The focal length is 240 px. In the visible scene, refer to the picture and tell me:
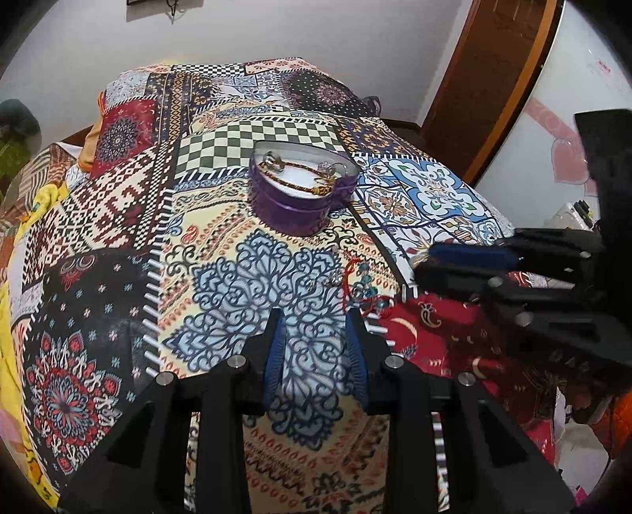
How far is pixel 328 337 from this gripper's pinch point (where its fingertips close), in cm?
1.5

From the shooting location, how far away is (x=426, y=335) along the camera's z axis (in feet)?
0.442

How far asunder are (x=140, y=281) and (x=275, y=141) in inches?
6.72

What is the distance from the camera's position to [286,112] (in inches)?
12.20

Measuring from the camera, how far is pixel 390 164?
0.299m

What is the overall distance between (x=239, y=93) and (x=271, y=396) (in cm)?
62.3

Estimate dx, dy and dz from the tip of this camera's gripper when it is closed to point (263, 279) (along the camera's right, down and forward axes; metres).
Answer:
(-0.033, -0.019, 0.018)

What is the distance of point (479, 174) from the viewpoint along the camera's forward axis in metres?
1.014

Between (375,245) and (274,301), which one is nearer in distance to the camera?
(274,301)

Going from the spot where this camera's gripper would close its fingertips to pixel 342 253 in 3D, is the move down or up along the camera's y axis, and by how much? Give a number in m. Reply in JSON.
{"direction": "up", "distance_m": 0.036}

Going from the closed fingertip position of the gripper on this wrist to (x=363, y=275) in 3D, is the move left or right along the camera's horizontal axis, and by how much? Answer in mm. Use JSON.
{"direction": "right", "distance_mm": 33}

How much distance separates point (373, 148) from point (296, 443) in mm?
352

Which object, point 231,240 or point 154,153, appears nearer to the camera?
point 231,240

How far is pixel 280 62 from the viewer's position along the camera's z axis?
0.607 m

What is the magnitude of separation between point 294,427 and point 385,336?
74mm

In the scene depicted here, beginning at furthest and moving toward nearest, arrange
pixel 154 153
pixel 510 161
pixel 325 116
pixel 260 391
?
pixel 510 161 → pixel 325 116 → pixel 154 153 → pixel 260 391

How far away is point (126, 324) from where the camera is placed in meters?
0.113

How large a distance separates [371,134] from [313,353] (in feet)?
1.157

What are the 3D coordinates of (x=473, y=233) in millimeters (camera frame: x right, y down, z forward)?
(158, -22, 207)

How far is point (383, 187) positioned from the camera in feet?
0.861

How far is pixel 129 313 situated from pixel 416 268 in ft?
0.579

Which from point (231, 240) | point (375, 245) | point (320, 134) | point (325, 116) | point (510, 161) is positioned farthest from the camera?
point (510, 161)

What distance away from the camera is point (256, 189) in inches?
6.94

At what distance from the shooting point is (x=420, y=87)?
159.6 centimetres

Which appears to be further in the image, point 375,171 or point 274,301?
point 375,171

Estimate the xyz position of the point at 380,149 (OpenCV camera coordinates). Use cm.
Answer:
(9.5, -15.7, 32.9)

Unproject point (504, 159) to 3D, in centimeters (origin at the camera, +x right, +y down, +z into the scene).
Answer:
(92.5, -47.1, 86.1)
